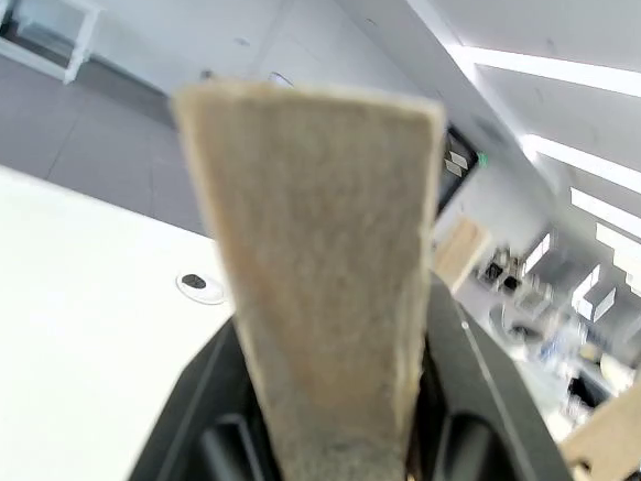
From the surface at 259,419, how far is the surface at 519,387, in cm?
Roughly 4 centimeters in a straight line.
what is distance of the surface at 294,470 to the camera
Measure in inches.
2 inches, roughly.
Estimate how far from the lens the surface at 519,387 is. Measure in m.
Roughly 0.05 meters.
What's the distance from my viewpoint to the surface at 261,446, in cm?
5 centimeters or so.
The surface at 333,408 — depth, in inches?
Its depth is about 2 inches.
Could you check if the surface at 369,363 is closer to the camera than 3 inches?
Yes.
